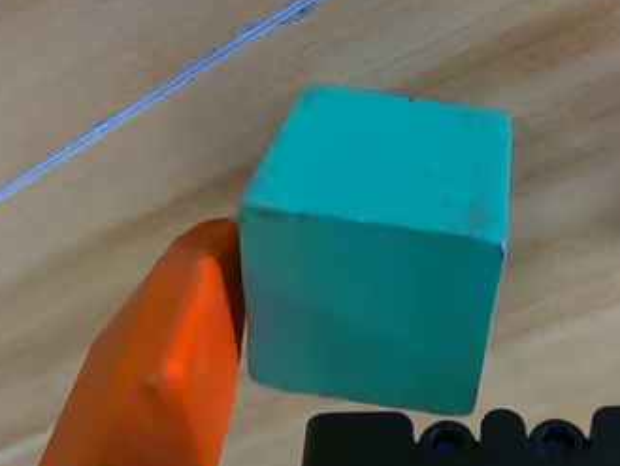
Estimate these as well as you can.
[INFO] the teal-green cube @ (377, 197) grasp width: 3.9 centimetres
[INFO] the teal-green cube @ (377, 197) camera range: 11.3 centimetres
